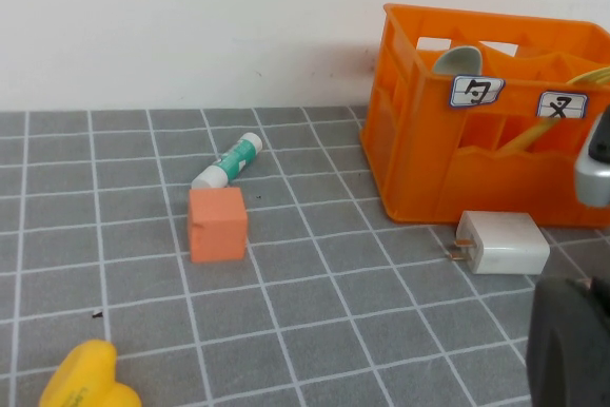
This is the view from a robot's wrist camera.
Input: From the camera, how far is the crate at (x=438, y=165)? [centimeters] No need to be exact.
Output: 48
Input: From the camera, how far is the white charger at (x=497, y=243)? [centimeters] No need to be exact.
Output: 46
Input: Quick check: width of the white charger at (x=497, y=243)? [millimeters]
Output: 65
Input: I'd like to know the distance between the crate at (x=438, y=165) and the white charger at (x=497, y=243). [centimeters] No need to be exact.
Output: 7
